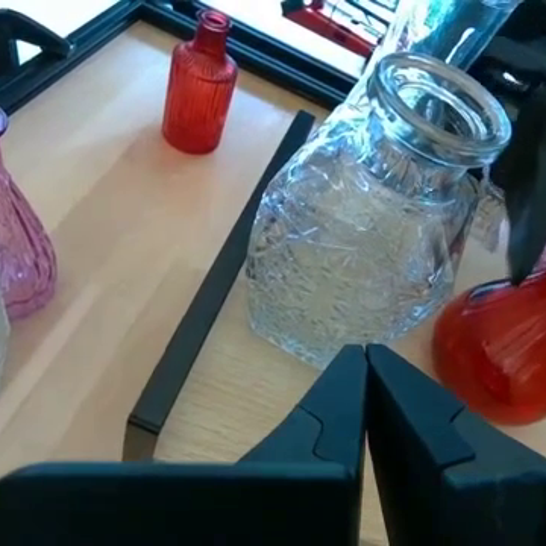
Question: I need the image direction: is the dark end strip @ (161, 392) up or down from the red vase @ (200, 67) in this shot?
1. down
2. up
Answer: 1. down

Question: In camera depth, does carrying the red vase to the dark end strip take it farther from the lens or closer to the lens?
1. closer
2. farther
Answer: 1. closer

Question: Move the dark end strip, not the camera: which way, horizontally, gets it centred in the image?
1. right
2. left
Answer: 1. right

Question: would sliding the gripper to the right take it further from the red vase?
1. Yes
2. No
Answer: 1. Yes

